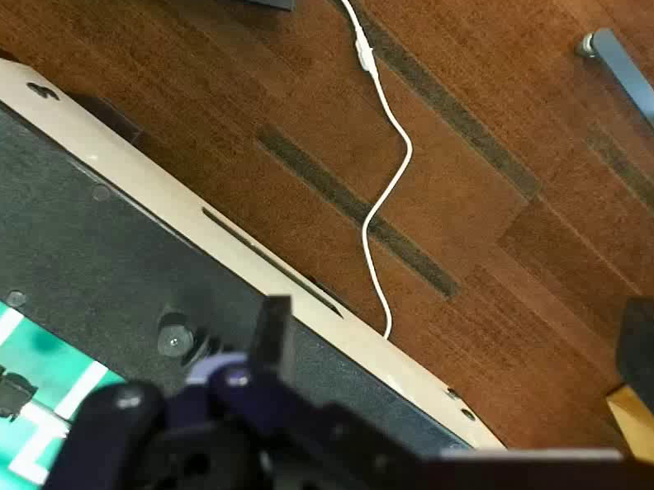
Input: When you look at this photo, can you tell me which of the two, pixel [23, 173] or pixel [323, 6], is positioned farther away from the camera that took it?
A) pixel [323, 6]
B) pixel [23, 173]
Output: A)
Input: Give an estimate of the distance between pixel [236, 7] and pixel [298, 134].
A) 0.62 meters
B) 0.31 meters
C) 0.07 meters
D) 0.15 meters
Output: B)
Input: Which object has the greater depth, pixel [534, 374] or pixel [261, 180]?
A) pixel [534, 374]
B) pixel [261, 180]
Output: A)
